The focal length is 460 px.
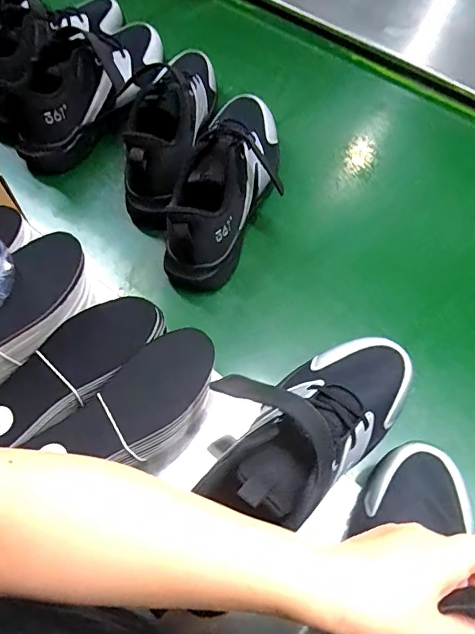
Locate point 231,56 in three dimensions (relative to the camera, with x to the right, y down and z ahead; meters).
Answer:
(-0.010, -0.415, 0.735)

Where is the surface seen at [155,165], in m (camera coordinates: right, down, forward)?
(-0.091, -0.168, 0.514)

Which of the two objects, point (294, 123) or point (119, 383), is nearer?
point (119, 383)

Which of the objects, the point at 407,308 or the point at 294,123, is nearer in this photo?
the point at 407,308

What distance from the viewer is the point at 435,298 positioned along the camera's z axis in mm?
564

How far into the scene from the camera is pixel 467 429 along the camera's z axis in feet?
1.577

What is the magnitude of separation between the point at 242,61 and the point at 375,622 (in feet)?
2.480

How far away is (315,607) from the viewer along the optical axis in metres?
0.234

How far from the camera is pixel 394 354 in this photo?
0.438m

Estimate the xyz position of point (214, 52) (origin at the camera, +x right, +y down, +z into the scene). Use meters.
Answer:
(-0.037, -0.418, 0.730)

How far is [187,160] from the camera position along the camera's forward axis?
1.728 ft

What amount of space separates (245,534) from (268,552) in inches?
0.61

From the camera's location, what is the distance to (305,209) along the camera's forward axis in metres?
0.621

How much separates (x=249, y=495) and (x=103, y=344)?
0.211 metres

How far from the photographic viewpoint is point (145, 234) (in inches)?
23.28

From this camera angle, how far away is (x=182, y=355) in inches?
17.01

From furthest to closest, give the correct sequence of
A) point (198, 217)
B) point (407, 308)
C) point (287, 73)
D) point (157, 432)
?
point (287, 73), point (407, 308), point (198, 217), point (157, 432)

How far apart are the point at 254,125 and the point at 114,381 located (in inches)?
14.58

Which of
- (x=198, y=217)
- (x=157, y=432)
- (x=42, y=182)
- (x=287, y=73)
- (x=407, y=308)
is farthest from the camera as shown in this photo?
(x=287, y=73)

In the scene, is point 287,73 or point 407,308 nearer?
point 407,308

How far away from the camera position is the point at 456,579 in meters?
0.251

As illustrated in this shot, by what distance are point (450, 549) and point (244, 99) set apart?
1.828ft

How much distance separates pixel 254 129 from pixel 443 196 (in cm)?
27.0
